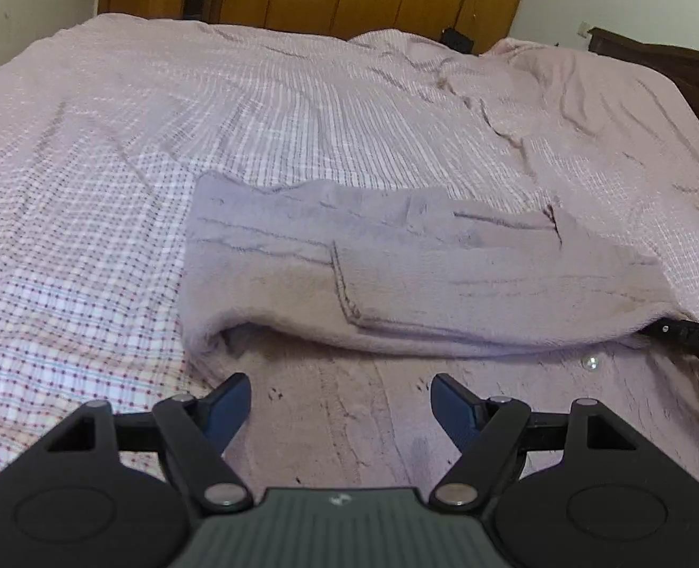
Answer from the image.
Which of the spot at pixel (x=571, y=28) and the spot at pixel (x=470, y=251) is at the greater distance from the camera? the spot at pixel (x=571, y=28)
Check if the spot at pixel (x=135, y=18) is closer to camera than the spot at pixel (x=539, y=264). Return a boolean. false
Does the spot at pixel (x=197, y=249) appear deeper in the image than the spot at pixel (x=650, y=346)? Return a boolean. false
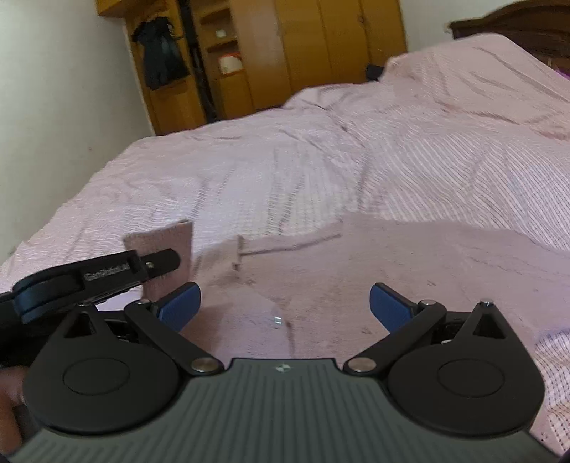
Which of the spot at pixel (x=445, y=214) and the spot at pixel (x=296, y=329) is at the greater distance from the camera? the spot at pixel (x=445, y=214)
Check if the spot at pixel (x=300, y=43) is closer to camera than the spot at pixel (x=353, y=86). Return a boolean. false
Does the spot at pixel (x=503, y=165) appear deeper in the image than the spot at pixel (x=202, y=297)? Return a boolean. true
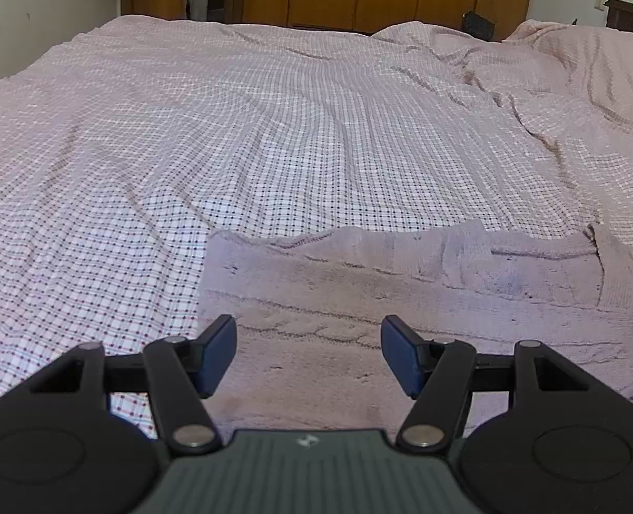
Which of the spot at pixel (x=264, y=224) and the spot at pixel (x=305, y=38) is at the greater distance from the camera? the spot at pixel (x=305, y=38)
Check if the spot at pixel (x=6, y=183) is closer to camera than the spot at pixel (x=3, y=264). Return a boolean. false
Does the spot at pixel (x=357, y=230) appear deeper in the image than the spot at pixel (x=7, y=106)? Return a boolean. false
